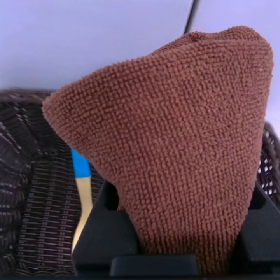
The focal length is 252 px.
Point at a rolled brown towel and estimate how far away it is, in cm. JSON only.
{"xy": [176, 136], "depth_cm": 6.7}
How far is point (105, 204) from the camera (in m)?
0.09
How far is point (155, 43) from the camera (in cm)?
19.5
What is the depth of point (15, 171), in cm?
27.6
